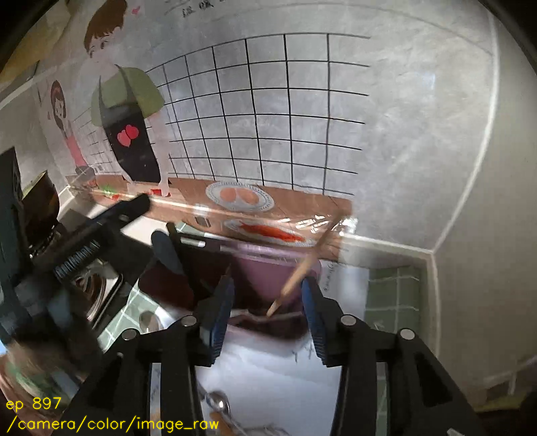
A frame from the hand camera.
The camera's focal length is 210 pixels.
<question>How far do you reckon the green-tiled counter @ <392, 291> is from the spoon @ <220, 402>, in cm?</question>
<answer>about 27.6 centimetres</answer>
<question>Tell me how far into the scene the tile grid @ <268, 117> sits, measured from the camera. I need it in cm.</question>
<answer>about 20.5 centimetres</answer>
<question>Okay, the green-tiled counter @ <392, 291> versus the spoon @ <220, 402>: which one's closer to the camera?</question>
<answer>the spoon</answer>
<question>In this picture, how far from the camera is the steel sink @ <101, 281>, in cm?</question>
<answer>about 31.3 centimetres</answer>
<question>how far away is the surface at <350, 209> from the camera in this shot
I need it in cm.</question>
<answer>about 25.2 centimetres</answer>
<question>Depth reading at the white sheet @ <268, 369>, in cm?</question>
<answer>about 21.4 centimetres</answer>
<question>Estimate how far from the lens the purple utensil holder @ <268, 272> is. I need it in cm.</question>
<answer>about 21.7 centimetres</answer>
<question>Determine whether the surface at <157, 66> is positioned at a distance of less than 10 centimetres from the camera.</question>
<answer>no</answer>
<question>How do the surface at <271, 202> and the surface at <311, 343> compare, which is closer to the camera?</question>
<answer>the surface at <311, 343></answer>
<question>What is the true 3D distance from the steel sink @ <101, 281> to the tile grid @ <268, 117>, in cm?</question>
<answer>about 43.1 centimetres</answer>
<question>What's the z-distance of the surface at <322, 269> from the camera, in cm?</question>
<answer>about 30.8 centimetres</answer>
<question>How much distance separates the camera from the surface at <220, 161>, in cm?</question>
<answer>about 27.3 centimetres</answer>
